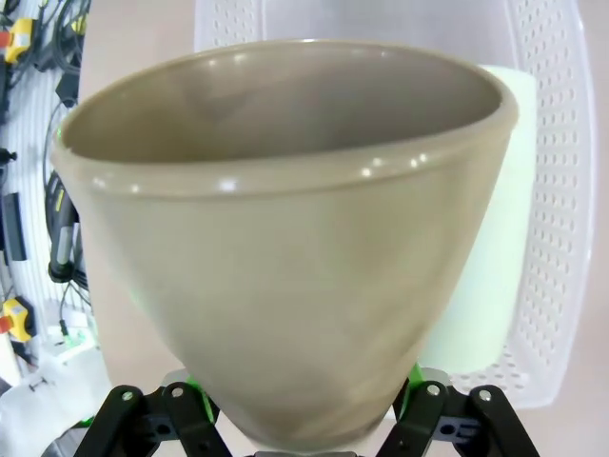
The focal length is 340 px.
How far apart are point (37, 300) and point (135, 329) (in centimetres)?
49.6

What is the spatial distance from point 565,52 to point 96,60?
0.393m

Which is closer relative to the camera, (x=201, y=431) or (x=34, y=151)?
(x=201, y=431)

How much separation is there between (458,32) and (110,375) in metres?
0.486

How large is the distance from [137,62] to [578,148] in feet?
1.121

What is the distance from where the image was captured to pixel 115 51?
26.9cm

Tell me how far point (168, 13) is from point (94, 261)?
25.7cm

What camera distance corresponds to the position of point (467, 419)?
8.3cm

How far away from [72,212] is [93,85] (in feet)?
0.843

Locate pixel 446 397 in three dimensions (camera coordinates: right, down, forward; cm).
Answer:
(4.2, 4.7, 9.1)

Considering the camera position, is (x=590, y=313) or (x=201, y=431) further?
(x=590, y=313)

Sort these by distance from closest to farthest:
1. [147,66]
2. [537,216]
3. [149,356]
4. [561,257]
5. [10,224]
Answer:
[561,257], [537,216], [147,66], [149,356], [10,224]

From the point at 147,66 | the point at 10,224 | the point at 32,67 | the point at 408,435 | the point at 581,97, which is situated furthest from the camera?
the point at 10,224

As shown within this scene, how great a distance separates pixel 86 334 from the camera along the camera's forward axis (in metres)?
0.523

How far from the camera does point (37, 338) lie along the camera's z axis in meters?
0.630

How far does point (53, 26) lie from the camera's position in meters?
0.406

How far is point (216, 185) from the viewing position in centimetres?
4.0

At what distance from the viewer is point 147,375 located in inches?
13.03

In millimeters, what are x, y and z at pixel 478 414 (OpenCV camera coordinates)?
(49, 49, 81)

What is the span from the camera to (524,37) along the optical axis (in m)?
0.174

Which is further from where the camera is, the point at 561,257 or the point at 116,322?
the point at 116,322

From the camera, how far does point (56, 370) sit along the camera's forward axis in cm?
43.8

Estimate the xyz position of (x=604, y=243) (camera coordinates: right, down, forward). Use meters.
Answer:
(0.226, 0.002, 0.192)
